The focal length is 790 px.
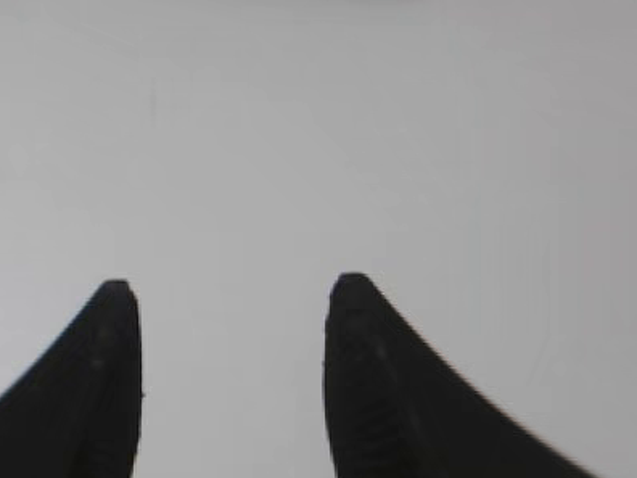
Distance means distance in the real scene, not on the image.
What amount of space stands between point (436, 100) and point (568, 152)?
7.6 cm

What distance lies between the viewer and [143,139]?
1.334 ft

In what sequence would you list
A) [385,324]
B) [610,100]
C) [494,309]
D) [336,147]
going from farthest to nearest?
[610,100]
[336,147]
[494,309]
[385,324]

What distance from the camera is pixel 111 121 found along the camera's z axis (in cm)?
41.0

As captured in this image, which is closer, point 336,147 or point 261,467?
point 261,467

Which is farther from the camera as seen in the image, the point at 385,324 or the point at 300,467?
the point at 300,467

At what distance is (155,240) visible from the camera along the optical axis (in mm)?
375

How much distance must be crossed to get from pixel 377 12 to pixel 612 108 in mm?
147

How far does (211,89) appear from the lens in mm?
432

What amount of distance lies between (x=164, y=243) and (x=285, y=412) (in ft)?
0.322

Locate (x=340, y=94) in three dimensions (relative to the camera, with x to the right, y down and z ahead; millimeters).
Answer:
(12, -82, 445)

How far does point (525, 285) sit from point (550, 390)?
52 millimetres

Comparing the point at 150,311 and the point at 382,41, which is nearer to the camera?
the point at 150,311

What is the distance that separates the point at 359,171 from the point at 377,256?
52mm

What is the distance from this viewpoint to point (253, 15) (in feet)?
1.545

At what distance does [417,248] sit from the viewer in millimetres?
395

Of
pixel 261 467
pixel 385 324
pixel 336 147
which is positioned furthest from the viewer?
pixel 336 147

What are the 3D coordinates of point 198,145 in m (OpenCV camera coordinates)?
(-0.063, -0.049, 0.410)

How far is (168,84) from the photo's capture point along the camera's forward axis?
43.0cm

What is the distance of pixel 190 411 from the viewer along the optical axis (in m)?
0.334

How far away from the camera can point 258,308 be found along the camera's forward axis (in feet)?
1.194

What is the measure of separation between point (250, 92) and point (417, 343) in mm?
352

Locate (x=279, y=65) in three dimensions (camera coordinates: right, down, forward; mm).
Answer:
(-23, -101, 451)
